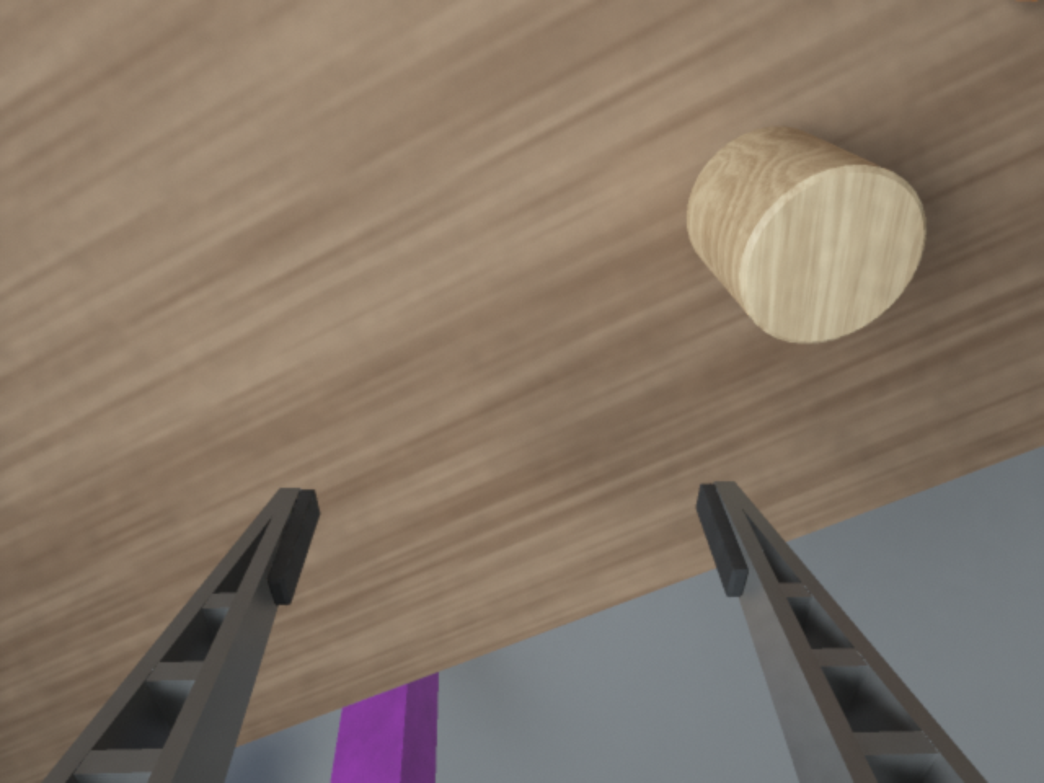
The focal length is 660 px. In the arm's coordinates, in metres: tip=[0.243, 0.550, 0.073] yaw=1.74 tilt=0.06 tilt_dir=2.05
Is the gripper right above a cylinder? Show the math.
Cylinder: at (805, 234)
Spot straight below the gripper: (491, 309)
Error right in the picture ≈ 0.057 m
Error up in the picture ≈ 0.030 m
Picture right, in the arm's axes = (cos(yaw), sin(yaw)) = (cos(1.74), sin(1.74)) = (-0.168, 0.986)
Picture up, in the arm's axes = (-sin(yaw), cos(yaw)) = (-0.986, -0.168)
Move = error right × picture right + error up × picture up = 0.057 × (-0.168, 0.986) + 0.030 × (-0.986, -0.168) = (-0.039, 0.051) m
New position = tip + move = (0.243, 0.550) + (-0.039, 0.051) = (0.204, 0.601) m
Length of the move = √((-0.039)² + 0.051²) = 0.064 m
Lined up (within 0.02 m)? 0.064 ≥ 0.02, so no
